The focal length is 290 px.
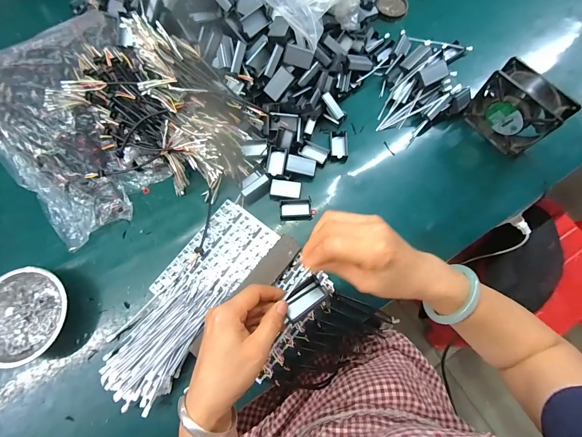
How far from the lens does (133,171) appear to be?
51.3 centimetres

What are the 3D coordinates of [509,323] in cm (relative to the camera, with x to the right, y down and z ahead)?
(24.8, 11.9, 33.4)

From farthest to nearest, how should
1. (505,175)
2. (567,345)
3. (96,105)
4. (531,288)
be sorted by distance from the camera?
1. (531,288)
2. (505,175)
3. (96,105)
4. (567,345)

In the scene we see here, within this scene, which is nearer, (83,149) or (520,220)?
(83,149)

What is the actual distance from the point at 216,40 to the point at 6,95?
33.9 cm

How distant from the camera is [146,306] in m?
0.440

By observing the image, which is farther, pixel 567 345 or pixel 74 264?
pixel 74 264

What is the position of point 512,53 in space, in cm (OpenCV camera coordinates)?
(45.0, -33.6, 59.7)

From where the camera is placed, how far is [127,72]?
461 mm

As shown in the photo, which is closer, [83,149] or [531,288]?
[83,149]

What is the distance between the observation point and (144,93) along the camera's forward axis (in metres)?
0.439

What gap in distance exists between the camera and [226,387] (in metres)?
0.252

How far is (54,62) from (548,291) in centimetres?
104.6

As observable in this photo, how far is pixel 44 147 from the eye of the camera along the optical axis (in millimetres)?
463

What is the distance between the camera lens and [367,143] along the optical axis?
0.541m

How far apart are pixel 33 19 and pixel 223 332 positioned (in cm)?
83.7

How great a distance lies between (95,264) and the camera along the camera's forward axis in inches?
18.93

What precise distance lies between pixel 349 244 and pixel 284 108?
33.9 centimetres

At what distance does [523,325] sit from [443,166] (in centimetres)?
28.4

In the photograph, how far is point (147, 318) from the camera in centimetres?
42.9

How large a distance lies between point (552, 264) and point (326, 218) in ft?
2.113

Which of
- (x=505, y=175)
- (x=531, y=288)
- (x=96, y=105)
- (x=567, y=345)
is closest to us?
(x=567, y=345)

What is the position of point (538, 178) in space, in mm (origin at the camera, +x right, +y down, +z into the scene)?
(419, -68, 497)
